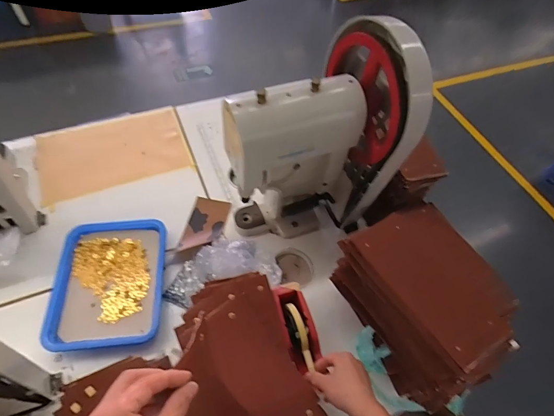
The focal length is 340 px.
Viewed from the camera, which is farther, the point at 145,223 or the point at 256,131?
the point at 145,223

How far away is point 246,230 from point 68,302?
1.343 feet

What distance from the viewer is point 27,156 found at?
0.930 m

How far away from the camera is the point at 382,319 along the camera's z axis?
0.576 meters

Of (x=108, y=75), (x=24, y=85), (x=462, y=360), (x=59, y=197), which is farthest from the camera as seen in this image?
(x=108, y=75)

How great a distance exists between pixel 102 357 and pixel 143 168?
0.495 metres

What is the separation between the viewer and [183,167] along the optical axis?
0.944 metres

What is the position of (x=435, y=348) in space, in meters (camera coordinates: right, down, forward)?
(0.230, 0.203, 0.495)

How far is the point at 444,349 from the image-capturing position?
1.596 ft

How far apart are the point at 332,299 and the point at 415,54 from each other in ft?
1.868

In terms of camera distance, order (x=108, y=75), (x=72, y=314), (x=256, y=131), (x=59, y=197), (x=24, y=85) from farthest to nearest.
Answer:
(x=108, y=75) > (x=24, y=85) > (x=59, y=197) > (x=72, y=314) > (x=256, y=131)

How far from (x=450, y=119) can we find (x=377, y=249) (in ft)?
6.557

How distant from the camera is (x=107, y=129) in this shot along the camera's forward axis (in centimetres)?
96.6

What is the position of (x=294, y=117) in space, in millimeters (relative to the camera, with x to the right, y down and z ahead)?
(31, -163, 623)

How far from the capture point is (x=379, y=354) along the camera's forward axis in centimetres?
63.7

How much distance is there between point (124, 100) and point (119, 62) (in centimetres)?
24.0

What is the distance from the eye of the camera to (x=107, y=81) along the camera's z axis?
2.207 m

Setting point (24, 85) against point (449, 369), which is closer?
point (449, 369)

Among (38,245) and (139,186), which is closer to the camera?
(38,245)

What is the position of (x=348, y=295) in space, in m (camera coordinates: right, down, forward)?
(0.133, 0.162, 0.637)

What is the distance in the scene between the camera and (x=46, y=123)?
2037 millimetres

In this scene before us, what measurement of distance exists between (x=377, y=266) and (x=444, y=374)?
0.580 ft

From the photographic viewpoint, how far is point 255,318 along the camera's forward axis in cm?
61.6
